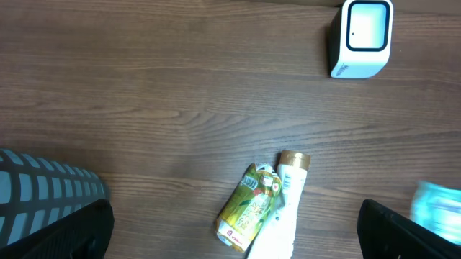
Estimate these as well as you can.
How far forward is the gold cap, measured from the fingertips along where the gripper points? No need to be exact.
0.25 m ahead.

Does the gold cap lie left or right of the jaws?
The answer is right.

Guess how far the packet at pixel (245,212) is from the lens. No need to be exact.
It's roughly 0.36 m from the lens.

In this wrist-cam shot, is the packet at pixel (245,212) on the left or the right side of the fingers?
The answer is right.

